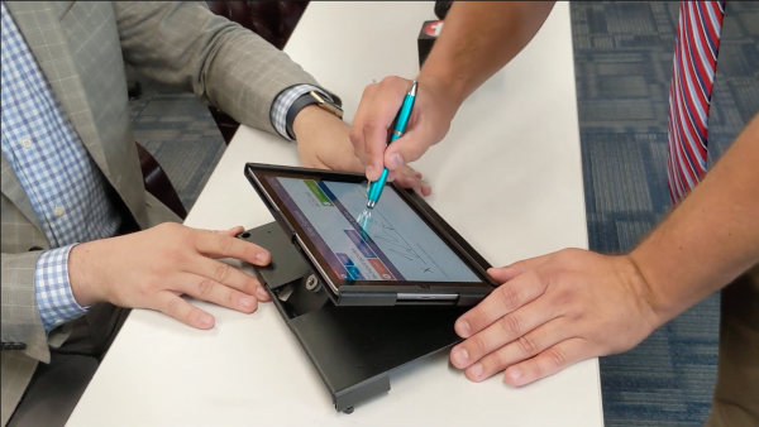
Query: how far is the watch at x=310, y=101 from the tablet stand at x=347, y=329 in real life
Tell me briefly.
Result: The tablet stand at x=347, y=329 and the watch at x=310, y=101 are 370 millimetres apart.
